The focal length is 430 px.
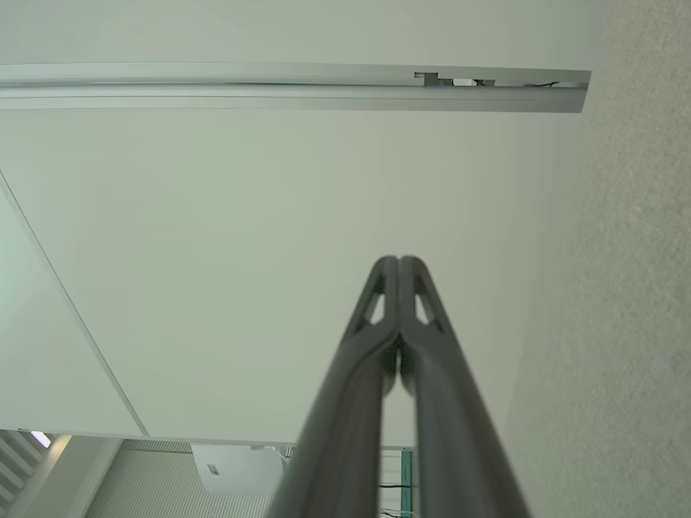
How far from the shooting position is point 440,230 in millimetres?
768

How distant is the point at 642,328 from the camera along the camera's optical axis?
0.714 feet

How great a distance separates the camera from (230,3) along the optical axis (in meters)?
0.601

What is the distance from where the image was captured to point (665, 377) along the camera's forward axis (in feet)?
0.641

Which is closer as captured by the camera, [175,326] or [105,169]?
[105,169]

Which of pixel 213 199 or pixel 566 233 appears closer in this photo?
pixel 566 233

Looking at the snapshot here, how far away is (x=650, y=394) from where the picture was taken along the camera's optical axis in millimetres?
209

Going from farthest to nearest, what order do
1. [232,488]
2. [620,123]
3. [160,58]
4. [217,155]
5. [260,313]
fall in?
[232,488] > [260,313] > [217,155] > [160,58] > [620,123]

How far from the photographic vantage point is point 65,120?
2.446 feet

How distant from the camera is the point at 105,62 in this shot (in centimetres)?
68.6

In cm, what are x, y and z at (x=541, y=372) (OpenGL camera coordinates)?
(19.7, -11.5, -40.8)

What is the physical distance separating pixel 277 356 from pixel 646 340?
0.896 metres

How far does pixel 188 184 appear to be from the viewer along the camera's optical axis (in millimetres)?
789

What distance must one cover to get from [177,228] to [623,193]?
781 mm

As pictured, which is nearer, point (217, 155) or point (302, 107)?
point (302, 107)

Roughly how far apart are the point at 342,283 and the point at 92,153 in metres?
0.497

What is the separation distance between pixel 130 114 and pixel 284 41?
11.56 inches

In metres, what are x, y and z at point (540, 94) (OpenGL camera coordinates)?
(0.292, 0.249, -0.598)

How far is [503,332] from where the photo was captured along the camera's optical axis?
0.903m

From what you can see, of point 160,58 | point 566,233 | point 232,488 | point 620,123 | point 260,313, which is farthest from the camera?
point 232,488

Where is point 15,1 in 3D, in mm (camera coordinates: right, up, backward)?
(-482, 378, -650)

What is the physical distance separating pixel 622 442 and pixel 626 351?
5.6 centimetres

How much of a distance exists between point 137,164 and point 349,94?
396mm
